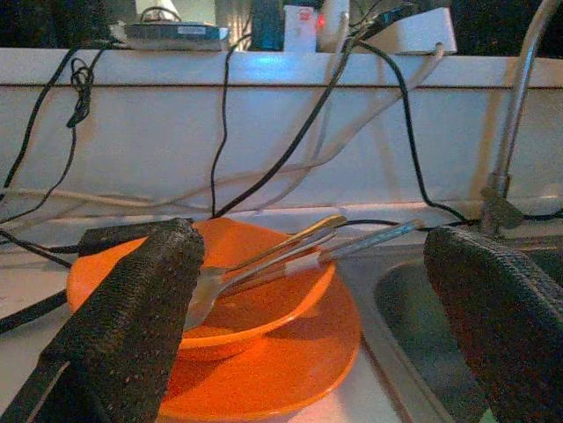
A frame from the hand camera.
Farther one, the surface at [478, 352] or the surface at [40, 33]? Return JSON.
Answer: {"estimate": "surface at [40, 33]"}
At which pixel can you see an orange plate, and how far away, in cm? Return JSON.
Answer: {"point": [263, 370], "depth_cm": 25.2}
The surface at [80, 18] — depth? Measure in cm. Return JSON.
Answer: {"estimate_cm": 41.9}
Locate an orange bowl with one point. Return JSON.
Answer: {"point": [254, 300]}
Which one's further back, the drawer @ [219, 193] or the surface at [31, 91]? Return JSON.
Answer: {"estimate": null}
